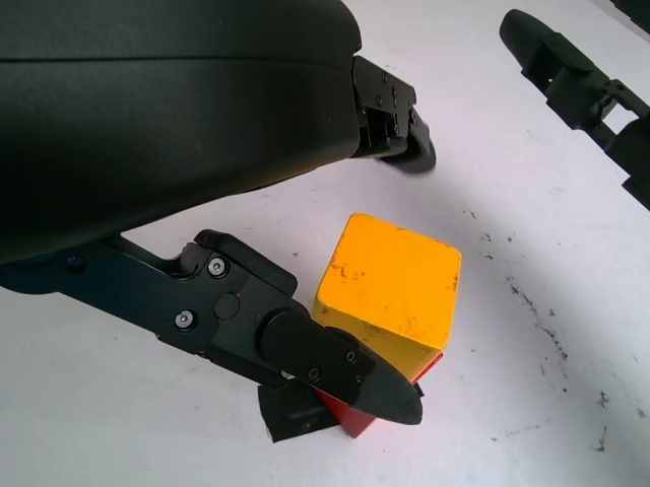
(1) How much distance separates the camera from pixel 584,389? (in metres) Tell me briefly.
Solution: Pixel 584,389 sits 0.238 meters from the camera.
(2) Pixel 91,422 is less than 0.3 meters from camera, true?
Solution: yes
(3) Would pixel 471,126 be more than 0.8 meters from the camera in this shot?
Solution: no
(4) Distance from pixel 471,126 to pixel 558,49? (in metres) Tell me briefly.
Solution: The Euclidean distance from pixel 558,49 to pixel 471,126 measures 0.230 meters.
